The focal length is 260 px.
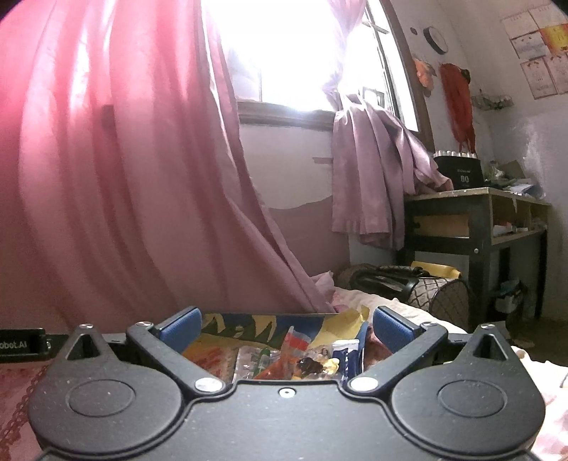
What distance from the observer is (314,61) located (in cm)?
81.1

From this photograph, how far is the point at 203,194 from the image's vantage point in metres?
0.543

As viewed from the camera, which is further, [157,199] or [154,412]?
[157,199]

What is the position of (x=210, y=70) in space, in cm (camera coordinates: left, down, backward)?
(16.5, -37.5, -46.5)

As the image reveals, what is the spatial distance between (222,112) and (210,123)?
2.04 inches

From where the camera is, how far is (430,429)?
0.122ft

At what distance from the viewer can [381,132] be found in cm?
74.8

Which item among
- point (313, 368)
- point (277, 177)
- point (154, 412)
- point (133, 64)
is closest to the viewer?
point (154, 412)

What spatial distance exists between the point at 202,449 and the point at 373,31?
150.9 centimetres

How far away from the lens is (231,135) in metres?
0.520

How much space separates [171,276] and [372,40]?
1.324m

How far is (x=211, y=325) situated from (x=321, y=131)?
25.16 inches

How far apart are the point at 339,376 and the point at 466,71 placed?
5.209ft

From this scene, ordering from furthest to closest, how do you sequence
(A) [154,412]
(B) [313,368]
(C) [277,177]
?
(C) [277,177]
(B) [313,368]
(A) [154,412]

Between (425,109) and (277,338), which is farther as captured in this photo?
(425,109)

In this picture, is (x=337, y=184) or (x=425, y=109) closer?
(x=337, y=184)

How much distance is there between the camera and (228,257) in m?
0.563

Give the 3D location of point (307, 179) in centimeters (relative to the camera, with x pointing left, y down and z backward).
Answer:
(-5.9, -19.0, -75.8)

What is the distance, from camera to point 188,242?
534mm

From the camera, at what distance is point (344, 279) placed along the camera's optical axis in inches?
28.17

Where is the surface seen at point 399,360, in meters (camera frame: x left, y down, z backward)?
(-0.032, 0.033, -0.066)

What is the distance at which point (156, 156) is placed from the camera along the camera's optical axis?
482 mm

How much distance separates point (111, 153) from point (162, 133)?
0.490ft
